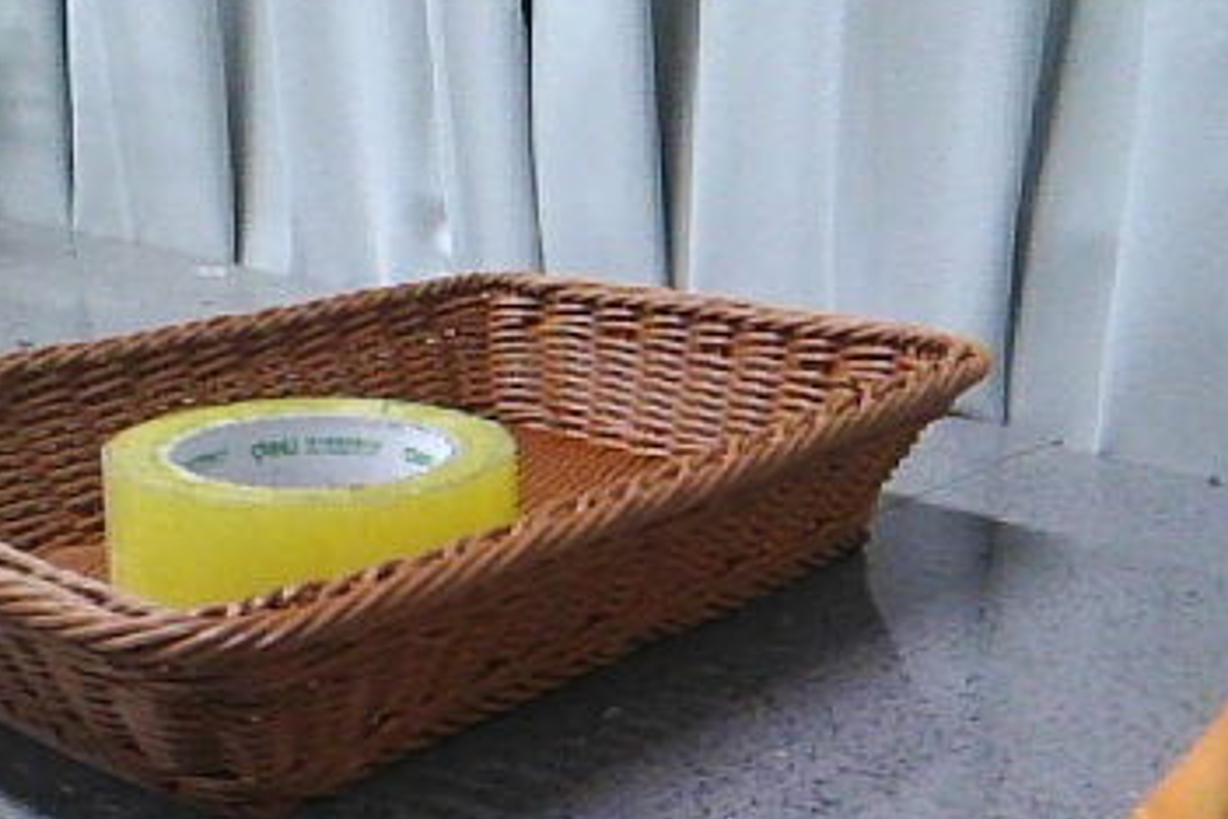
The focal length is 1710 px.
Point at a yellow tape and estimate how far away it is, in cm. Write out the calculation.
Location: (250, 498)
Opposite edges: (105, 523), (512, 455)
Size in the image = √((512 − 105)² + (523 − 455)²) = 413 px
Physical size ≈ 10.6 cm
Depth = focal length × physical size ÷ size in the image = 1710 × 10.6 ÷ 413 = 43.9 cm
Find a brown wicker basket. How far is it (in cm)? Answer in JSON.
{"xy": [320, 673], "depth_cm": 36.2}
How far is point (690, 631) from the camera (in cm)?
51.0
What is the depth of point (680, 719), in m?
0.453
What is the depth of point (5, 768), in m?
0.422
